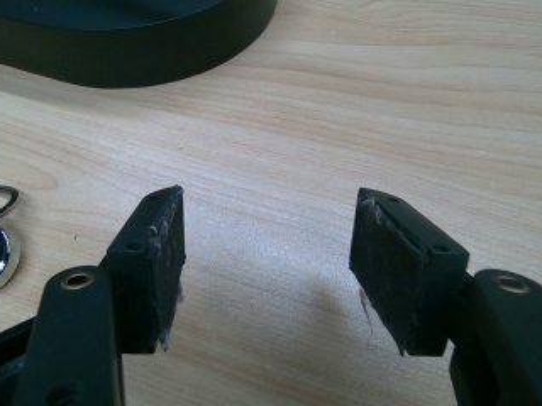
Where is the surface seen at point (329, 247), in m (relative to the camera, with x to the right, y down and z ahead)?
(0.020, 0.015, 0.128)

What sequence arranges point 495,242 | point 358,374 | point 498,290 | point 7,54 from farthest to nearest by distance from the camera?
1. point 7,54
2. point 495,242
3. point 358,374
4. point 498,290

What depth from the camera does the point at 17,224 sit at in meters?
0.124

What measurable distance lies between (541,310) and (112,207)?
0.122 m

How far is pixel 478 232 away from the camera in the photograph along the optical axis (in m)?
0.136

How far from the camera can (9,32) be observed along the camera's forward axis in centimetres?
14.2

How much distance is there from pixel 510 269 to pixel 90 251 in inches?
5.57

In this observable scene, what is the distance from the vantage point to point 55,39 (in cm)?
13.9

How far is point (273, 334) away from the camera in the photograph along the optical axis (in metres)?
0.112

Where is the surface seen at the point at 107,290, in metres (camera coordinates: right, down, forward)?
(-0.029, 0.015, 0.062)

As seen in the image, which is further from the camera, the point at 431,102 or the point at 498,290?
the point at 431,102

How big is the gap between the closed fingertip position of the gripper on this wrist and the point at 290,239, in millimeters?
19

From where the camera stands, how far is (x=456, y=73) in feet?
0.584

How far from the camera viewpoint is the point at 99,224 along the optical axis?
12.6cm

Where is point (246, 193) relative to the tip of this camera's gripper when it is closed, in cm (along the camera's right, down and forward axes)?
(-0.8, -1.0, 2.4)

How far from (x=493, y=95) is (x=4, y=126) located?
0.699 ft

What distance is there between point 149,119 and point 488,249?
0.137 metres

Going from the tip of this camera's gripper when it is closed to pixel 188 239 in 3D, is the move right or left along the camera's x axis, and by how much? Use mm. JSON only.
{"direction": "left", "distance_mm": 27}

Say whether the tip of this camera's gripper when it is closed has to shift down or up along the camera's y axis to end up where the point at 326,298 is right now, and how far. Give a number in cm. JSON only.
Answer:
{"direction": "down", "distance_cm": 2.4}

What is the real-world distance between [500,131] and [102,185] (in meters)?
0.163

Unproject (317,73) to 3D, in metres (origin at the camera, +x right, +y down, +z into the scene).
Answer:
(0.021, -0.060, 0.172)

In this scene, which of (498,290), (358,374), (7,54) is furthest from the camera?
(7,54)

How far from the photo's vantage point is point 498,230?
136 mm

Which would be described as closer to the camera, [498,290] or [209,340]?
[498,290]

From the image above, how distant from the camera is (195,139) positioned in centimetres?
14.8

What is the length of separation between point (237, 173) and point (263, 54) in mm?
70

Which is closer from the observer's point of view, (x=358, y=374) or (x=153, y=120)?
(x=358, y=374)
